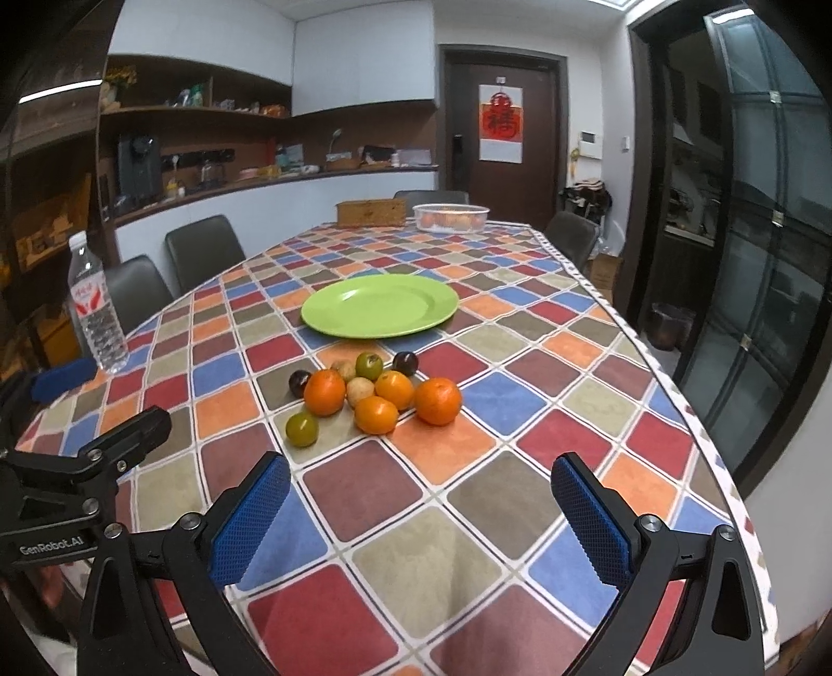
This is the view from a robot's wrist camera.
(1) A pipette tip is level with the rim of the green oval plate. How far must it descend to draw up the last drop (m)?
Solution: 0.015
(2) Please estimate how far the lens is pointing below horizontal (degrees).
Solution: 29
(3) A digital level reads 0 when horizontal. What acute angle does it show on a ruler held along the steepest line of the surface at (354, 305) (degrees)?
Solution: 4
